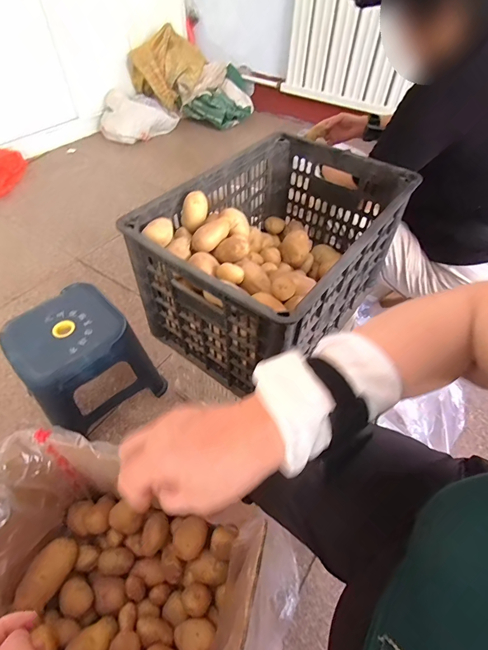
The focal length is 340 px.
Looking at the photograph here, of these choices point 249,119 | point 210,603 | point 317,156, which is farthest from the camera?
point 249,119

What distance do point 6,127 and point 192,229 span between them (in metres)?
1.70

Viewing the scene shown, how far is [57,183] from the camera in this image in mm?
1589

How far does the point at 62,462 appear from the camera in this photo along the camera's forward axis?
56.9cm

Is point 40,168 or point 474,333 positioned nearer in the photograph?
point 474,333

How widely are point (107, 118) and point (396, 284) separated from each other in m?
1.83

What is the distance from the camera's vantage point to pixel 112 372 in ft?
3.14

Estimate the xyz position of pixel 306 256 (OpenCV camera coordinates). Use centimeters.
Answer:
(13.9, -15.3, 74.9)

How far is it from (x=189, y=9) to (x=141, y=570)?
109.13 inches

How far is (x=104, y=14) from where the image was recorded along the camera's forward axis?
1.83m

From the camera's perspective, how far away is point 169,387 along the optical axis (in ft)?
3.06

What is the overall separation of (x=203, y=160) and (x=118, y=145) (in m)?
0.49

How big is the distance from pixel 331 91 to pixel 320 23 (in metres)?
0.31

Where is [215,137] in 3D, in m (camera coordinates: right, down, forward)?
(-0.171, -1.112, 1.994)

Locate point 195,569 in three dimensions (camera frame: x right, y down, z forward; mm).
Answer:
(-86, 428, 586)

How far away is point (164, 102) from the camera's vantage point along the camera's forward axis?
1.98m

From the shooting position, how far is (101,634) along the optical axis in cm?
54.4

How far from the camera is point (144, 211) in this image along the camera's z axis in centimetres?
56.4

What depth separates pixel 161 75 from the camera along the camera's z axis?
1.88 m

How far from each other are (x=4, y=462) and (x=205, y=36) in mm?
2619

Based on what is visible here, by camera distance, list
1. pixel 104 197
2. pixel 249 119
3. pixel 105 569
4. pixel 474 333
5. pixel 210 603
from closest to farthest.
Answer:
pixel 474 333 → pixel 210 603 → pixel 105 569 → pixel 104 197 → pixel 249 119

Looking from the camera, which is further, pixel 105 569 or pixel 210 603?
pixel 105 569

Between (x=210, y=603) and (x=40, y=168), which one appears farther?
(x=40, y=168)
